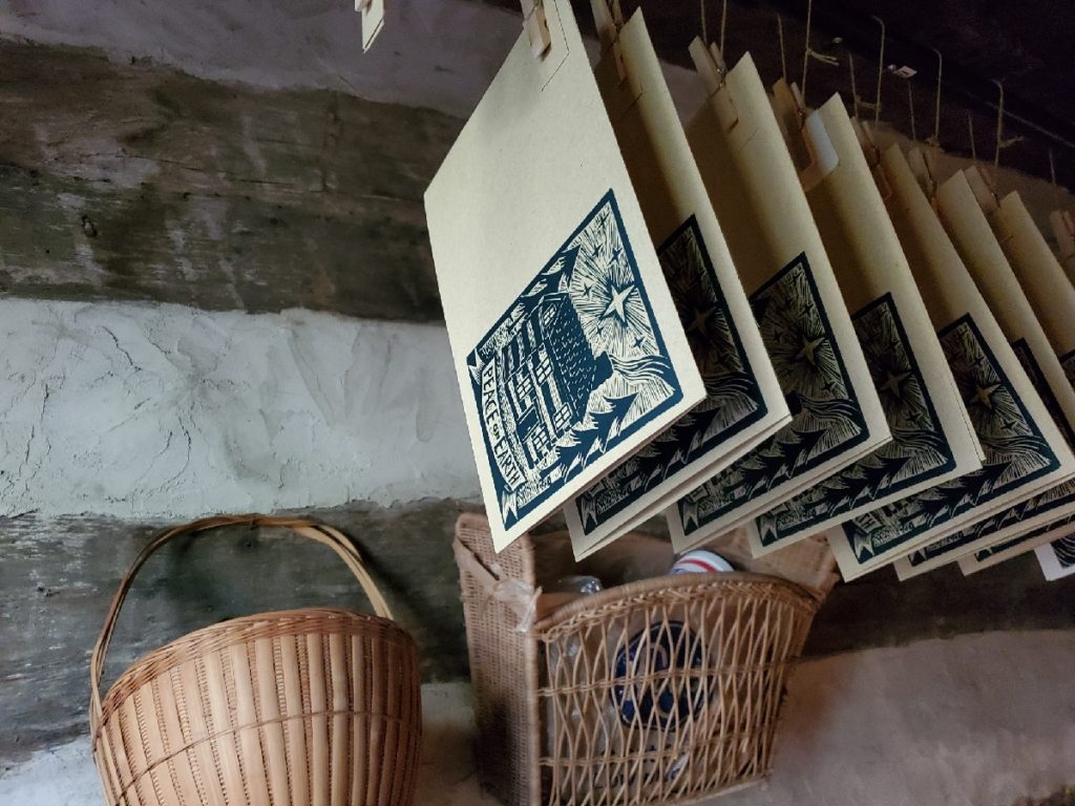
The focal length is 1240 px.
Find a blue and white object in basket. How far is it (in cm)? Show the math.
Location: (700, 564)
Edge pixels: (672, 566), (729, 563)
Apparent span = √((729 − 672)² + (566 − 563)²) = 57 px
Real span ≈ 5.8 cm
Depth = focal length × real span ÷ apparent span = 1240 × 5.8 ÷ 57 = 126.2 cm
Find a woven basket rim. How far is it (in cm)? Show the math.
Location: (235, 627)
Edge pixels: (108, 686), (397, 622)
Apparent span = √((397 − 108)² + (686 − 622)²) = 296 px
Real span ≈ 21.9 cm
Depth = focal length × real span ÷ apparent span = 1240 × 21.9 ÷ 296 = 91.7 cm
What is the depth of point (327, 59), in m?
1.27
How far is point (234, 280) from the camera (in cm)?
117.7
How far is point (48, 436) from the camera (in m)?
1.07
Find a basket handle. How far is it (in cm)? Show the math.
Location: (218, 524)
Edge pixels: (104, 622), (341, 534)
Apparent span = √((341 − 104)² + (622 − 534)²) = 253 px
Real span ≈ 22.6 cm
Depth = focal length × real span ÷ apparent span = 1240 × 22.6 ÷ 253 = 110.8 cm
